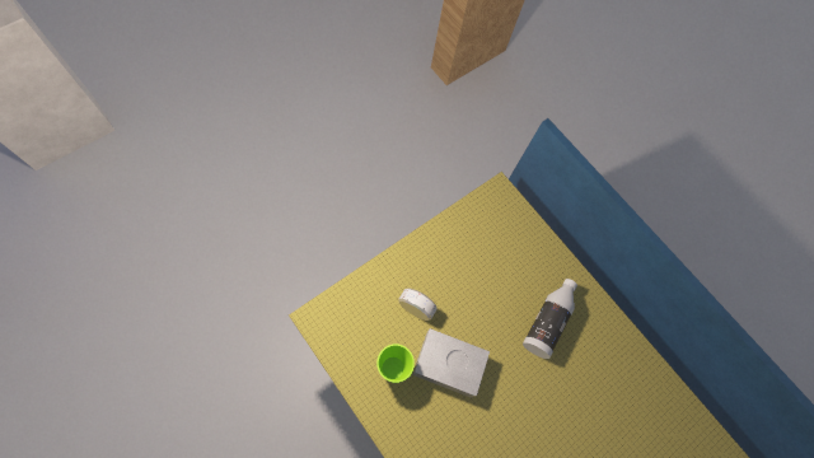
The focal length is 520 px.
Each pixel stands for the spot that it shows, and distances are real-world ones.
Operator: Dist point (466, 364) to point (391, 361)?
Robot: approx. 0.167 m
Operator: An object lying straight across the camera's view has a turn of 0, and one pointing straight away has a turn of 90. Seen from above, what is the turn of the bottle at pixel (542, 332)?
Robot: approx. 58°
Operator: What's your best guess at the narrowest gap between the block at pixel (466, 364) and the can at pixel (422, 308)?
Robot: approx. 0.021 m
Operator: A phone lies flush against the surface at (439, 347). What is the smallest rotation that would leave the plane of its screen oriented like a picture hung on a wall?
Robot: approx. 90°
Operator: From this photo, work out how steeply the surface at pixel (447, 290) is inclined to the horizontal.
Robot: approx. 0°
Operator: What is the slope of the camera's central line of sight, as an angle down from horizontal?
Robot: approx. 68°
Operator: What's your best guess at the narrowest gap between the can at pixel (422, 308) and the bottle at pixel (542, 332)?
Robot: approx. 0.208 m
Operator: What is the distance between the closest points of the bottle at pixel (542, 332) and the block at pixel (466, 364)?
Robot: approx. 0.086 m
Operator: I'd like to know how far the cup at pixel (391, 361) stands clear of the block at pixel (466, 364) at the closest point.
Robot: approx. 0.012 m
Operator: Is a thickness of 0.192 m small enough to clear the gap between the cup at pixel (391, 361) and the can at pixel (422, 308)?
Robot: no
